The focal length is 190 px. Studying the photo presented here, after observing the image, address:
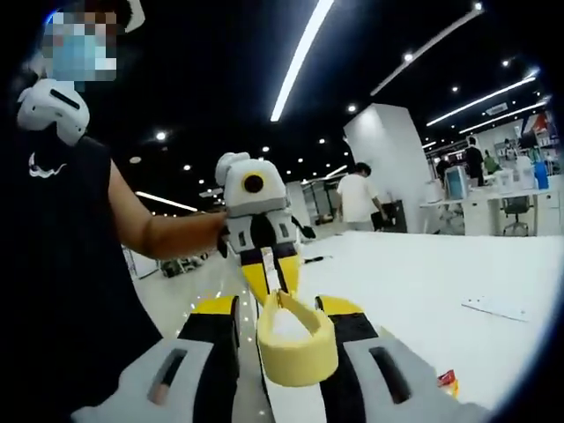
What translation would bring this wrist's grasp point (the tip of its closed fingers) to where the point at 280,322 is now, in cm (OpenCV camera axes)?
(-0.2, 34.5, 48.4)

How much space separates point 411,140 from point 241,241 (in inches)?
140.85

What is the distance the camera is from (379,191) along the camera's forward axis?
2.905m

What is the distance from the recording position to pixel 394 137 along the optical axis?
7.892 feet

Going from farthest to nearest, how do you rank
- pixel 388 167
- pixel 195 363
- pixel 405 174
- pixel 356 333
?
pixel 388 167
pixel 405 174
pixel 356 333
pixel 195 363

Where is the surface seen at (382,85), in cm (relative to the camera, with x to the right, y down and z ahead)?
(165.3, -205.8, 205.5)

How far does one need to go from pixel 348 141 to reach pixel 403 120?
1.230 meters

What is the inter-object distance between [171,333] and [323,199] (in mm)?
5736

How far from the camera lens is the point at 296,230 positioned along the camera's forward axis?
0.703 ft

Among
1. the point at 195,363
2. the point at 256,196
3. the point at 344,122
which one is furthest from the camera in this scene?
the point at 344,122

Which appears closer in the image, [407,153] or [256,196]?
[256,196]

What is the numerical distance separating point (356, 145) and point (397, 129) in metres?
0.922

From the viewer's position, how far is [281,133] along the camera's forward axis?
3500 mm

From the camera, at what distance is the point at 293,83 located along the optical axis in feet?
5.665

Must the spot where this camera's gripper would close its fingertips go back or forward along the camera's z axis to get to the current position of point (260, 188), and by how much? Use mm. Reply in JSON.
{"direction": "forward", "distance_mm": 88}

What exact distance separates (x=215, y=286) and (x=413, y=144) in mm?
4867

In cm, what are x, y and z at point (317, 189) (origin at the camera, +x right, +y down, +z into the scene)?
(134.4, -86.5, 621.7)

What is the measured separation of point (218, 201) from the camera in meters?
5.724

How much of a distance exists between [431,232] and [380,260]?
2.394 metres

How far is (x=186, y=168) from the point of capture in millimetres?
3883

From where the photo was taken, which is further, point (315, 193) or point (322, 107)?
point (315, 193)

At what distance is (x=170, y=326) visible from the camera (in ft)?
7.008

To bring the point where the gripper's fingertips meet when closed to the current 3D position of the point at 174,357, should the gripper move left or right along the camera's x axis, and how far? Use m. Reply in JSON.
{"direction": "left", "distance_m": 0.050}

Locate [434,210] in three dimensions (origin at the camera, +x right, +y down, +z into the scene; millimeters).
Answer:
(2626, -86, 2306)

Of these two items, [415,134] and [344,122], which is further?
[344,122]

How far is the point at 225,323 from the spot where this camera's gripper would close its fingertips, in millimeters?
66

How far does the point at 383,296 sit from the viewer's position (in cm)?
56.6
